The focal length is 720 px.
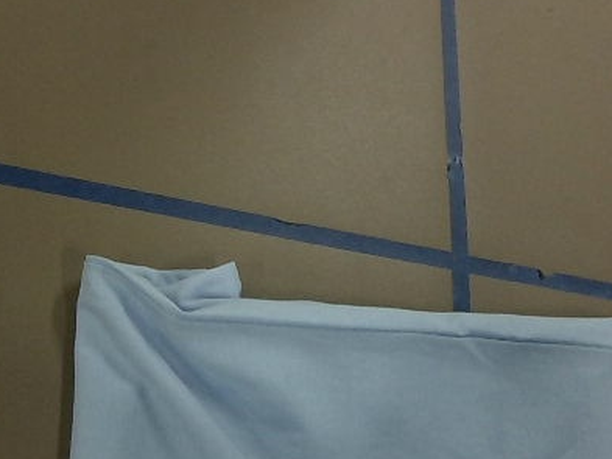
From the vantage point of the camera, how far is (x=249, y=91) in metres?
0.307

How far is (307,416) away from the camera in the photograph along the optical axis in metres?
0.272

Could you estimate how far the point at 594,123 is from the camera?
0.367 metres

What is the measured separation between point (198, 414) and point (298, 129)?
0.125m

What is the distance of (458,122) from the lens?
1.116 feet

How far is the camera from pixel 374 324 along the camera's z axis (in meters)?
0.294

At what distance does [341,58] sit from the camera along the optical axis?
1.077ft

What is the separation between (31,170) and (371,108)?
0.483ft

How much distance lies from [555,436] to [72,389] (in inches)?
8.05

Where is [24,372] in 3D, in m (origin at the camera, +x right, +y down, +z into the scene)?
(-0.097, 0.049, 0.240)

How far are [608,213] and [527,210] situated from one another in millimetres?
43

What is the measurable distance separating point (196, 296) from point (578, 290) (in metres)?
0.176

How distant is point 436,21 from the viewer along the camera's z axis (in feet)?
1.162

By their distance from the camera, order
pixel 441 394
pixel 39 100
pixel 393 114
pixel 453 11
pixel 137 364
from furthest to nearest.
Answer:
pixel 453 11 > pixel 393 114 > pixel 441 394 > pixel 39 100 > pixel 137 364

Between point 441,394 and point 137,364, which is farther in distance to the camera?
point 441,394

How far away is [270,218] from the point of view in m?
0.291

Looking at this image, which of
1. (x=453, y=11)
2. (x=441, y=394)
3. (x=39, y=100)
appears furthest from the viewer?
(x=453, y=11)

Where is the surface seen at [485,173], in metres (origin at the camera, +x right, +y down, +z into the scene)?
(0.080, -0.025, 0.336)

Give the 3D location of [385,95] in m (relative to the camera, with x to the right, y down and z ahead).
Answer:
(0.035, -0.059, 0.329)

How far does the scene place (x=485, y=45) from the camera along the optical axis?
360 mm

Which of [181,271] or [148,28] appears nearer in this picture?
[181,271]

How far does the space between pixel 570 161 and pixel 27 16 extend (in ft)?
0.824

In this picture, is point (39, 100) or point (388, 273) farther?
point (388, 273)
